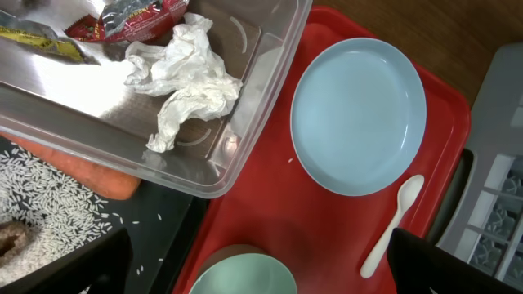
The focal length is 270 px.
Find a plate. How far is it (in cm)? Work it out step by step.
Pixel: (357, 114)
Edge pixels: (358, 37), (358, 195)
Apparent size = 195 - 37 = 158 px
True size: about 18.7 cm
Depth = focal length * true size / apparent size = 270 * 18.7 / 158 = 32.0 cm
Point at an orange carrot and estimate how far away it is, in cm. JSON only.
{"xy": [81, 167], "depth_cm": 22.5}
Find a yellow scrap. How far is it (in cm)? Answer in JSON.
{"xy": [33, 36], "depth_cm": 19.3}
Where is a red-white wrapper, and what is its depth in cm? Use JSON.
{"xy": [123, 12], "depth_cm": 20.6}
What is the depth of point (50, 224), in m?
0.25
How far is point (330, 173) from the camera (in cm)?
32.9
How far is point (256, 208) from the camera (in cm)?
31.0
